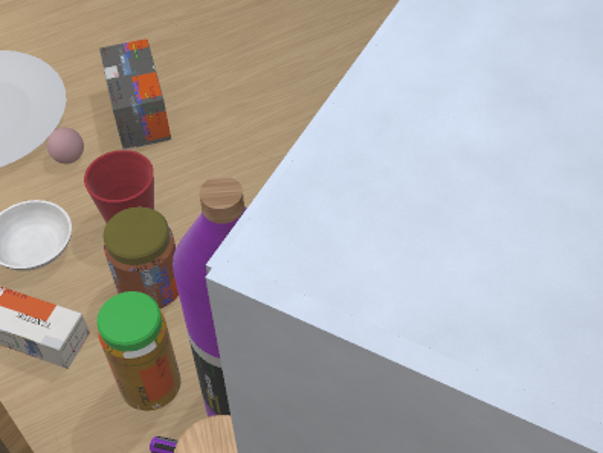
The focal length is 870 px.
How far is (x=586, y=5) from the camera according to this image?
0.469 metres

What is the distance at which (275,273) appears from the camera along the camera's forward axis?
1.195ft

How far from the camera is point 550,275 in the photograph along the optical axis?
362 mm

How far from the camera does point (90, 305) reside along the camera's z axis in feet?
3.001

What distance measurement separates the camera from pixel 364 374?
1.170ft

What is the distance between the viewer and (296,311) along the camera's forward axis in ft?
1.154

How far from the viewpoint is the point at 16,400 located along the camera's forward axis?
2.776 ft

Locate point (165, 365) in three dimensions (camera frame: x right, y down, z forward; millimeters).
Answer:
(-125, 128, 790)

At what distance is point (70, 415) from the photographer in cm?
83.5

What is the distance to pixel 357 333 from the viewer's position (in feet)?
1.132
